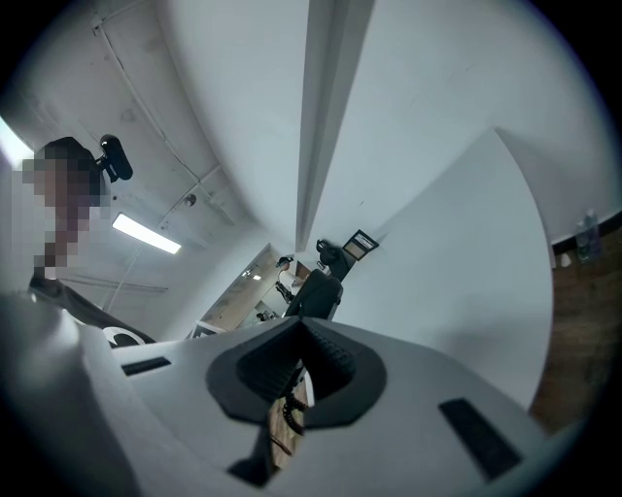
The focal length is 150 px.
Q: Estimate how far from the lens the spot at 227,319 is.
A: 443.7 cm
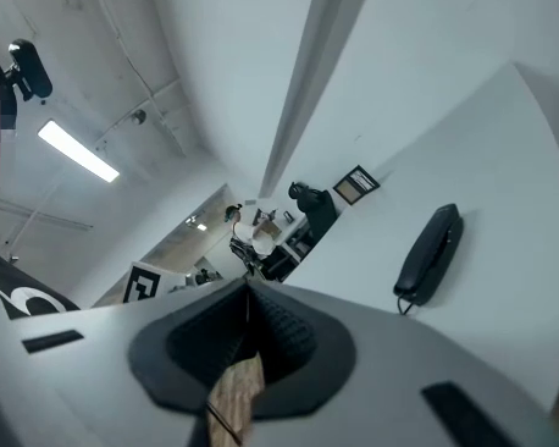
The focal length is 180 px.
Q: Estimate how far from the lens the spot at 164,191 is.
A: 274.3 cm
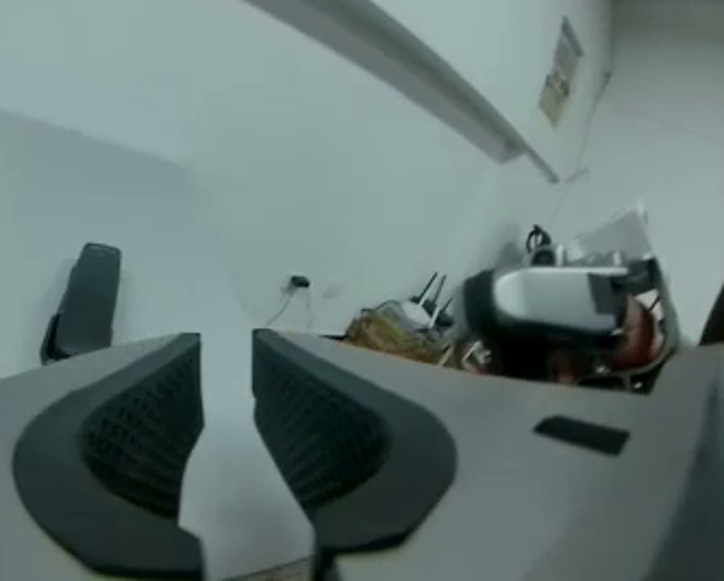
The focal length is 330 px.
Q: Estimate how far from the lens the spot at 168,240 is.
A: 47.7 cm
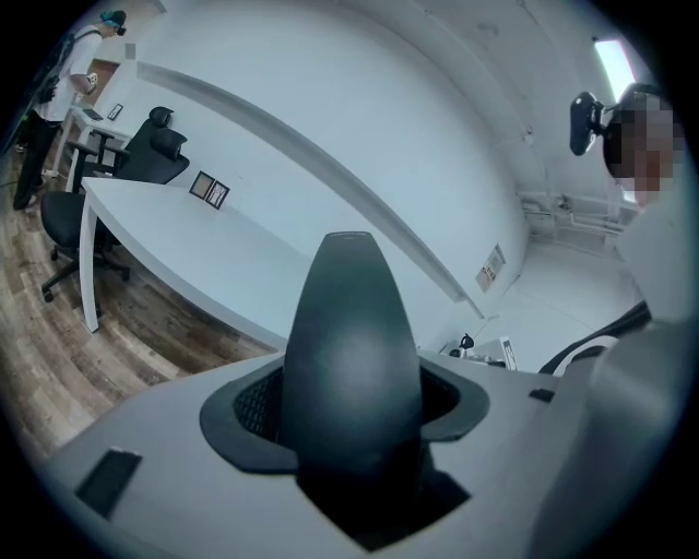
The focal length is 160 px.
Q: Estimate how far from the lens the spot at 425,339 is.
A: 185.9 cm
